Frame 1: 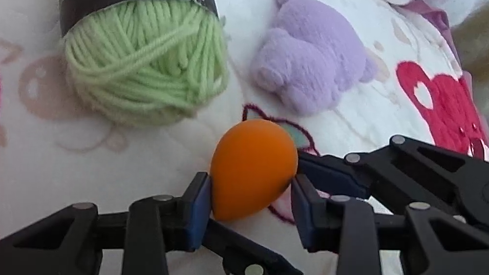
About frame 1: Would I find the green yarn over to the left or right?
Left.

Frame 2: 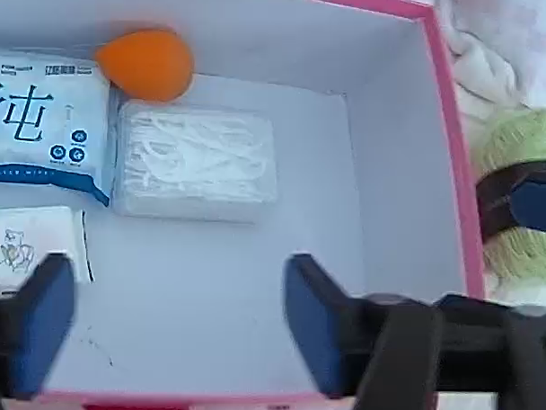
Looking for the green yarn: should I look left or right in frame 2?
Right.

